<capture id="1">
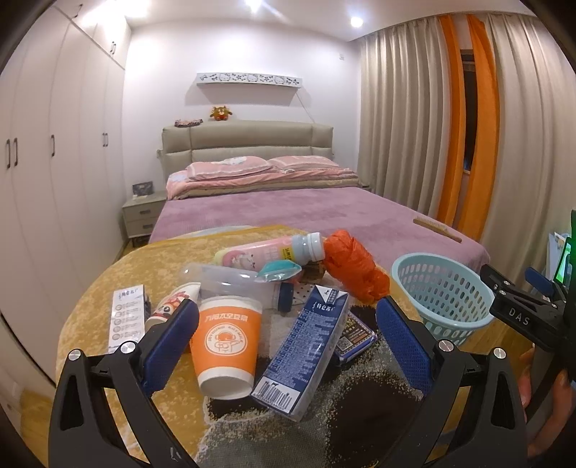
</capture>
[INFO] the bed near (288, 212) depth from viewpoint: 1.25 metres
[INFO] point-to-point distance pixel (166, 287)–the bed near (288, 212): 0.97 metres
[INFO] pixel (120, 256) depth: 1.66 metres
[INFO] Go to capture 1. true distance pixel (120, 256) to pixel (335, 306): 2.20 metres
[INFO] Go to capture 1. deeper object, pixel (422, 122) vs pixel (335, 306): pixel (422, 122)
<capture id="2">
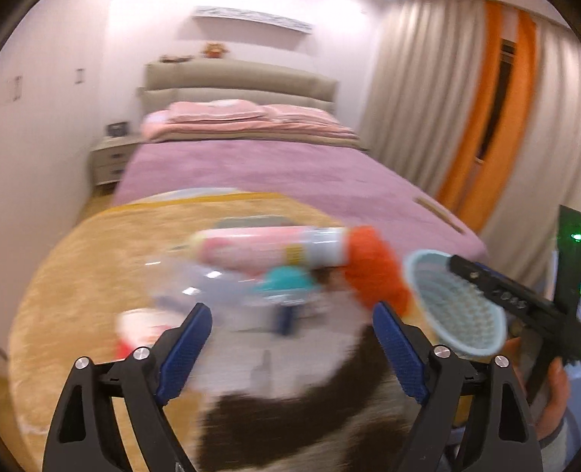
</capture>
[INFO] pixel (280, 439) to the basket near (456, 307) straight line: 0.52 metres
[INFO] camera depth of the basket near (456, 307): 0.44 metres
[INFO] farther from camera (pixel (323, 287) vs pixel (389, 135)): pixel (389, 135)
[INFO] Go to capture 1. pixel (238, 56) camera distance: 1.77 metres
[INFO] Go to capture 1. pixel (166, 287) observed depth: 0.33 metres
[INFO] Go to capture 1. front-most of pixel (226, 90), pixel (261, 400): pixel (261, 400)
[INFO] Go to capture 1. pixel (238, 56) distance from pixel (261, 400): 2.73 metres
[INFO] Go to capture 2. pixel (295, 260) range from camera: 0.22 metres
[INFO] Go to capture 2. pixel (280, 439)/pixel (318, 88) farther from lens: pixel (318, 88)
